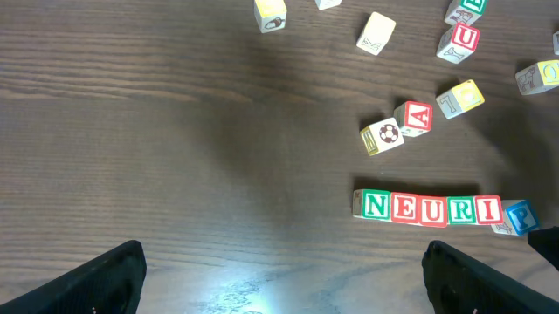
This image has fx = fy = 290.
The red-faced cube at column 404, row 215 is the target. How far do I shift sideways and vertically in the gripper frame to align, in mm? Right: 124 mm, down: 106 mm.
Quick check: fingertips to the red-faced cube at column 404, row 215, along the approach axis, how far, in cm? Approximately 16.0 cm.
